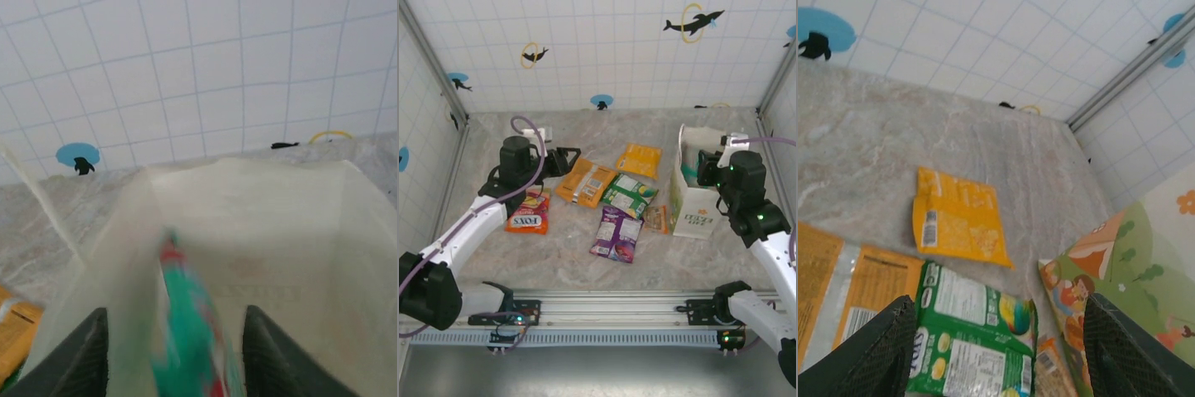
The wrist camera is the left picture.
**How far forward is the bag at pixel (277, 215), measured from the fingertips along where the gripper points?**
~11.5 centimetres.

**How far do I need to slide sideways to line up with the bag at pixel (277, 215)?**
Right 6.4 centimetres.

